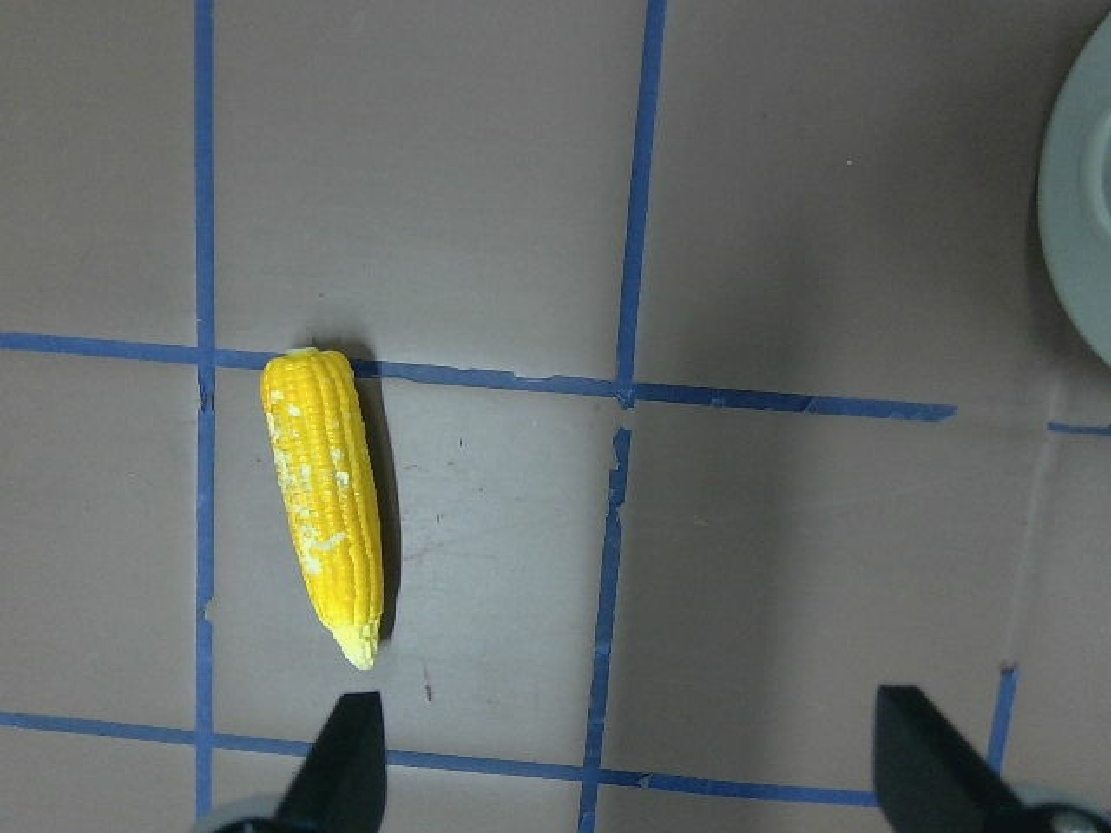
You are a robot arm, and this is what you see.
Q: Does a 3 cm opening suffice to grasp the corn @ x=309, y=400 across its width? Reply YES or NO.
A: NO
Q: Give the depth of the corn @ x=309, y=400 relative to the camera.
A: approximately 16.1 in
